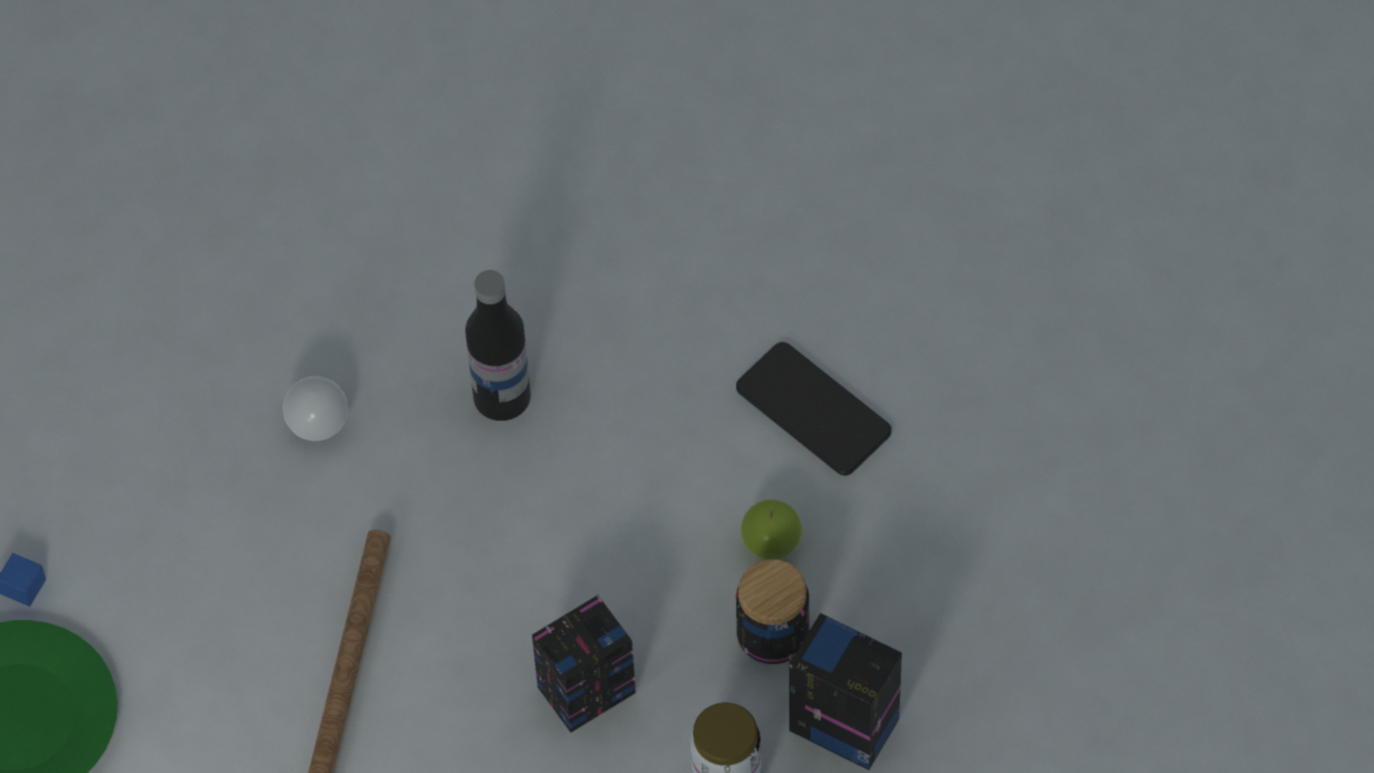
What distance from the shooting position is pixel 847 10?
5.263m

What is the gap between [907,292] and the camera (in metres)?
5.087

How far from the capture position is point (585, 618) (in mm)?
4773

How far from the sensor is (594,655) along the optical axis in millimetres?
4753

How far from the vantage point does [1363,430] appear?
16.390 feet

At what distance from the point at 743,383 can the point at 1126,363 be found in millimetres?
398

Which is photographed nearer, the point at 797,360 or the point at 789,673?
the point at 789,673

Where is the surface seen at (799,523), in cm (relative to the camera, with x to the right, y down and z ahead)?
(11.4, 13.9, 490.9)

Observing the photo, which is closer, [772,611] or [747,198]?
[772,611]

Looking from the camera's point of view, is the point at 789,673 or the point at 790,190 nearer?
the point at 789,673

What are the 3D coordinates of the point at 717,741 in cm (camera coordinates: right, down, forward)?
(3.0, 34.5, 471.2)

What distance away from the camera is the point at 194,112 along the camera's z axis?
5216 millimetres

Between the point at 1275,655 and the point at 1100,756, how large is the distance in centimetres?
21.1

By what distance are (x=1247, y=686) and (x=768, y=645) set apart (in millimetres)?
482

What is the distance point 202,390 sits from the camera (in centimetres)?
504.7

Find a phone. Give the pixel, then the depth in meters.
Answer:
[814, 408], 5.012 meters

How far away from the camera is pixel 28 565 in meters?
4.912

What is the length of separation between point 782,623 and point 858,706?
144 millimetres
